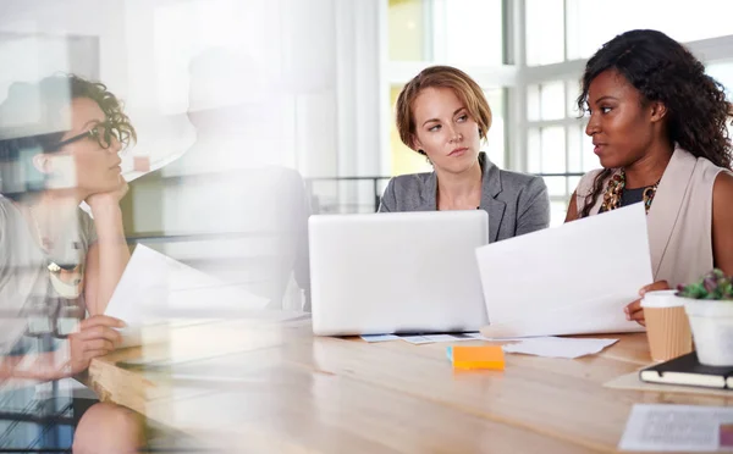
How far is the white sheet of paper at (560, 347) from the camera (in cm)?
133.7
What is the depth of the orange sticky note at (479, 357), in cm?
121.9
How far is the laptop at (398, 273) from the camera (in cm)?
147.3
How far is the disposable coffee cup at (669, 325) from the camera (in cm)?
120.3
